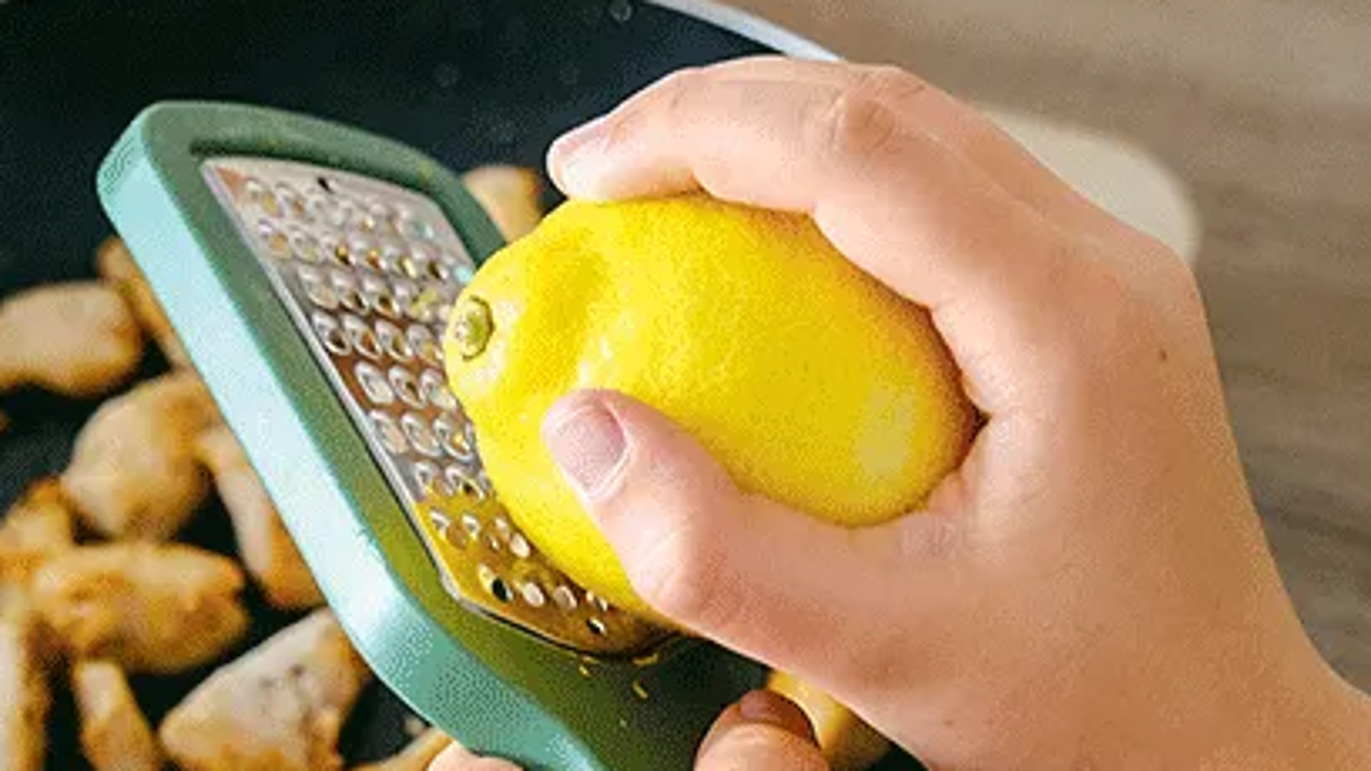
The point at (x=363, y=400) sits 0.664 metres from the camera.
The lemon at (x=705, y=363) sits 0.601 metres from the camera.
The point at (x=1014, y=678) sits 0.594 metres from the camera.
The point at (x=1365, y=232) sits 0.867 metres from the camera.
The point at (x=1094, y=28) sits 0.924 metres from the camera.
The segment joining the lemon at (x=705, y=363) and the point at (x=363, y=400) has a length of 0.079 metres.
The vector from the point at (x=1094, y=28) to the point at (x=1365, y=232) has a length of 0.086 metres.
